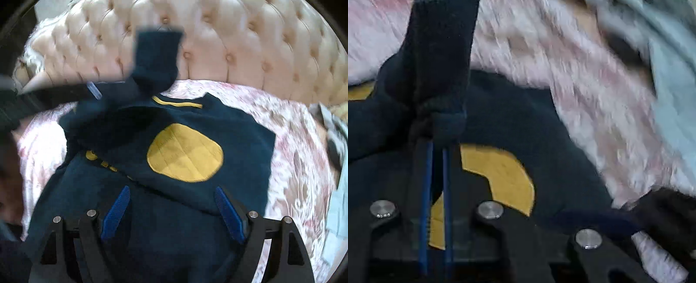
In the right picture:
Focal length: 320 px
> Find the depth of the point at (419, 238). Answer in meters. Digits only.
0.072
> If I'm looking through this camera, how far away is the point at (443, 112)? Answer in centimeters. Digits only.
11.2
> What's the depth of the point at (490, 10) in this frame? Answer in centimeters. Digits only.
39.1
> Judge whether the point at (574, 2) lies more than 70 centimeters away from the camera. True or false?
False.
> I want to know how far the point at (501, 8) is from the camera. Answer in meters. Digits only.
0.403
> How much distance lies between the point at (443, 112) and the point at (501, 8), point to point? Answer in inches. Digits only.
13.3
